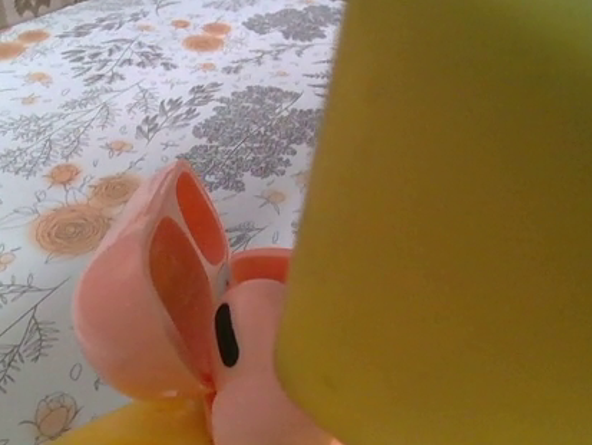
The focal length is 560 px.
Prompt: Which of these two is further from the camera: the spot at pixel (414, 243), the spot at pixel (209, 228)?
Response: the spot at pixel (209, 228)

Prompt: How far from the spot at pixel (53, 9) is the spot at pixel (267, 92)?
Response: 31.8 cm

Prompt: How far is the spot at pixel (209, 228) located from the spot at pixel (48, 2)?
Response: 60.7 cm

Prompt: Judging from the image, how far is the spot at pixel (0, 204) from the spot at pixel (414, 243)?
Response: 34.1 cm

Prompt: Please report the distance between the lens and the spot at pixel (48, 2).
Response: 59.7 cm

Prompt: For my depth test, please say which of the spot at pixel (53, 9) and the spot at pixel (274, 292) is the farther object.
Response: the spot at pixel (53, 9)

